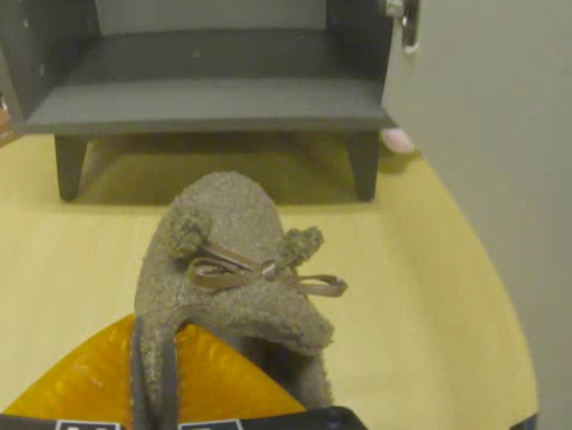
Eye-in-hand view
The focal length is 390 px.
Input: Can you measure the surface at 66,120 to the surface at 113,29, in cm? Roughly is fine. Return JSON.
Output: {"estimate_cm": 30}
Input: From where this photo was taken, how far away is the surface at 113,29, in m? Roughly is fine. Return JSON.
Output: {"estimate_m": 0.48}
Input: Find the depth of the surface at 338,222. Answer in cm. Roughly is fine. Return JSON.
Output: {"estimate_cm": 43}
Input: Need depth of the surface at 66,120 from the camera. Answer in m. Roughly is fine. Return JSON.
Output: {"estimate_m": 0.30}
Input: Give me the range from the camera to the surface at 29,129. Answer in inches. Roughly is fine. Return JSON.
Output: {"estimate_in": 12}
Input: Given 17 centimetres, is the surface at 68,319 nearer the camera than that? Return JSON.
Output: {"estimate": false}
